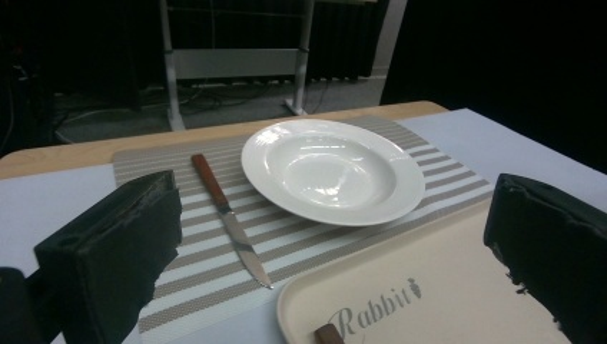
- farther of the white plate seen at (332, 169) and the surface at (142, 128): the surface at (142, 128)
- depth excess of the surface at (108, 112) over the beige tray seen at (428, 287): 144.4 cm
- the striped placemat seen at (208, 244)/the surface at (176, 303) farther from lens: the striped placemat seen at (208, 244)
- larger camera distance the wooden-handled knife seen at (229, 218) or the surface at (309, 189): the surface at (309, 189)
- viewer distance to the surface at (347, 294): 25.8 cm
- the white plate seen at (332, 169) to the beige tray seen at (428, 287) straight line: 18.1 cm
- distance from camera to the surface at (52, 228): 27.8 cm
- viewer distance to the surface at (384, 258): 29.5 cm
